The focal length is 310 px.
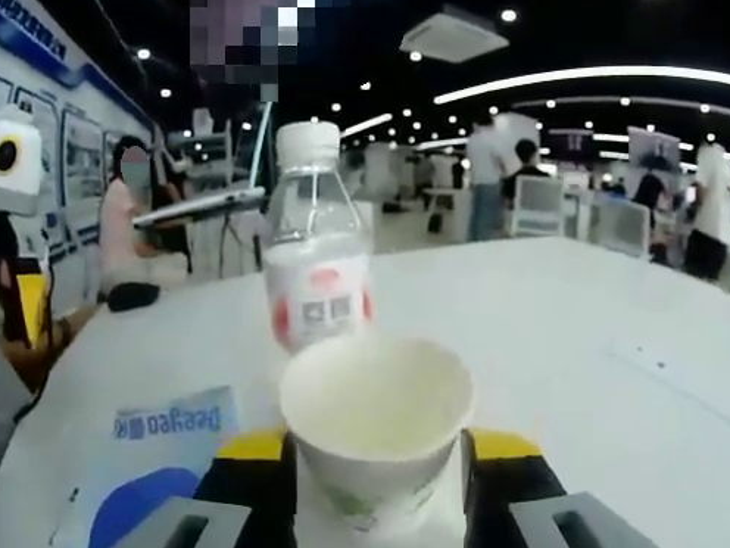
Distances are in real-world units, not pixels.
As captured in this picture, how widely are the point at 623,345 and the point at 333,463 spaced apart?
1.064 feet

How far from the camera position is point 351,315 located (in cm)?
15.5

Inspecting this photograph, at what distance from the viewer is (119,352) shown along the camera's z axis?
0.263 m

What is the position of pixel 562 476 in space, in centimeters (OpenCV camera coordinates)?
(11.1, 11.2, 12.1)

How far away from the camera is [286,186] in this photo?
150 millimetres

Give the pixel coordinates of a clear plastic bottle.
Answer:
[317, 255]

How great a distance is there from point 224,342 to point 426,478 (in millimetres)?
268

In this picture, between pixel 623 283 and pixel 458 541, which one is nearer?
pixel 458 541

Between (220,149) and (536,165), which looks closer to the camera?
(536,165)

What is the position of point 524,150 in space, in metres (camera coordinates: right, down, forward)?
(1.426, -1.141, 2.415)

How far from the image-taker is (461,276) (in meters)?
0.483

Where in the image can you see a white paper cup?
(376,423)

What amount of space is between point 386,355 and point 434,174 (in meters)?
5.221

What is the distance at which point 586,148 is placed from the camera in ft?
7.769

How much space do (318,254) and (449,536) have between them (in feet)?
0.488

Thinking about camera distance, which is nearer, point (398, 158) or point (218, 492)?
point (218, 492)

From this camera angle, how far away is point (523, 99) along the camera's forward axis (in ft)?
13.386

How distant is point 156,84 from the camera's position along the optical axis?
2926 mm

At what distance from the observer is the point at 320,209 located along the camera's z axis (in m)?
0.147
